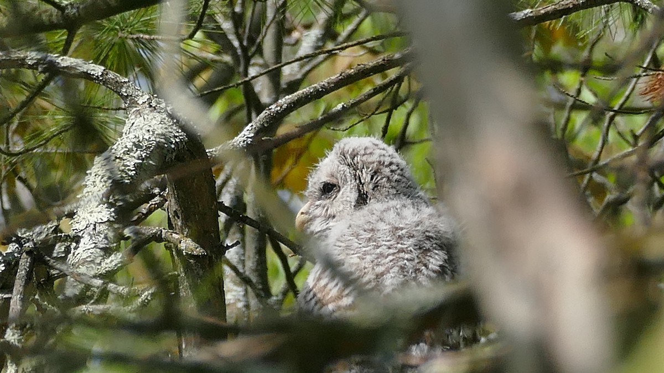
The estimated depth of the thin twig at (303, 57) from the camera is 1.099 meters.
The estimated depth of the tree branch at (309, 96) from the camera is 1.001 meters.
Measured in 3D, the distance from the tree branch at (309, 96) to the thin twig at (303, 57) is 0.108 meters.
